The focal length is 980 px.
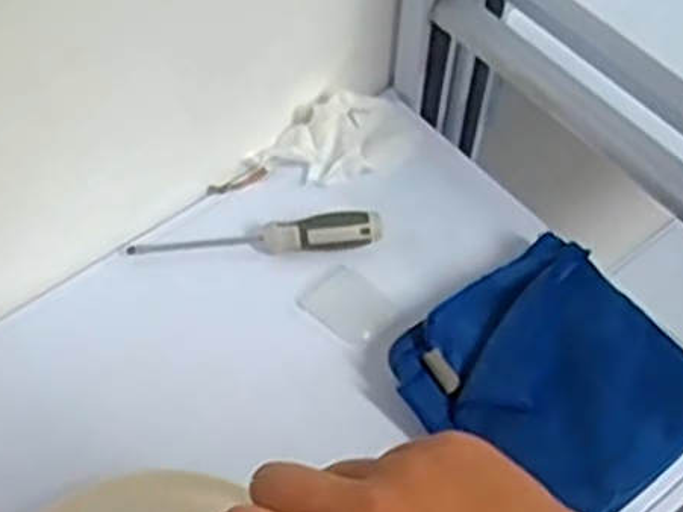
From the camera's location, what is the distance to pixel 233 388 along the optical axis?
2.400ft

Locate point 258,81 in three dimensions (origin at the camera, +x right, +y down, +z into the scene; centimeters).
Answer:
(-6.5, -13.5, 78.6)

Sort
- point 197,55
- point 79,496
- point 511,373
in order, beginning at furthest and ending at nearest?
point 197,55 > point 511,373 > point 79,496

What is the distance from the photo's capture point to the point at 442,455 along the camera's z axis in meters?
0.343

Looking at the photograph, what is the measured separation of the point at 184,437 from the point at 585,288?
0.316 meters

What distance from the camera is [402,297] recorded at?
2.411 ft

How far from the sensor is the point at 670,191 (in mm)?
683

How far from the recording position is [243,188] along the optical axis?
79.2cm

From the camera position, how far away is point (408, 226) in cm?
77.1

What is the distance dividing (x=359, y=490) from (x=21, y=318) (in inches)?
18.33

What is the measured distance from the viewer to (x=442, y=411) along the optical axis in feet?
2.102

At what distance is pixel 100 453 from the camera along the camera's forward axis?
0.725 metres

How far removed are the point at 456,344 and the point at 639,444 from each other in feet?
0.454

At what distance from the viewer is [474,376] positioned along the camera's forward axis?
0.656 metres

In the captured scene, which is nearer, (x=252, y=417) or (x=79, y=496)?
(x=79, y=496)

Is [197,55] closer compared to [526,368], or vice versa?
[526,368]

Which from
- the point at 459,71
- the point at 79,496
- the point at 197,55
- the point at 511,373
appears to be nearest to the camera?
the point at 79,496

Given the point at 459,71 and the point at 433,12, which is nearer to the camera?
the point at 433,12

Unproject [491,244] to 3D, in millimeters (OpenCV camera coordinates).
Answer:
(117, -8, 772)

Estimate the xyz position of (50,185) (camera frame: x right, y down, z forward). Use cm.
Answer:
(-22.7, -5.4, 77.7)

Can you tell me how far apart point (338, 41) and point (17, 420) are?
0.379 meters

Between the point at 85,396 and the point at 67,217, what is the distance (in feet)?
0.485

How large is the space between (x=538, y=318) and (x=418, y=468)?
361 millimetres
